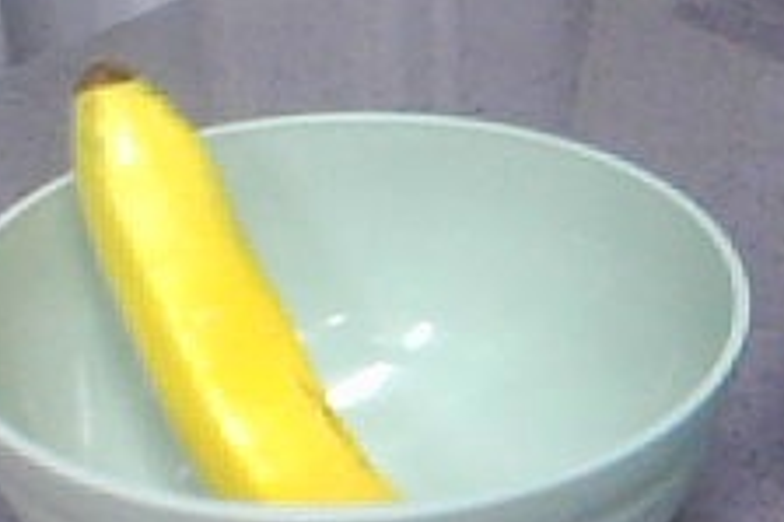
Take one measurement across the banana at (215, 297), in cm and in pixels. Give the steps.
Physical size ≈ 3.9 cm
Endpoints: (133, 342), (263, 272)
Apparent size = sqrt((263 - 133)^2 + (342 - 272)^2) = 148 px
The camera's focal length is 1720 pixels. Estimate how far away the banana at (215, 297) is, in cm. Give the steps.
Distance from the camera = focal length * physical size / apparent size = 1720 * 3.9 / 148 = 45.3 cm
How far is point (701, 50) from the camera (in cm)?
78.6
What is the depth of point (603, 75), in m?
0.763
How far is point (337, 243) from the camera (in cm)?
51.6
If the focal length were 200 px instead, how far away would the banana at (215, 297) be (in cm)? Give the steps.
Distance from the camera = focal length * physical size / apparent size = 200 * 3.9 / 148 = 5.3 cm
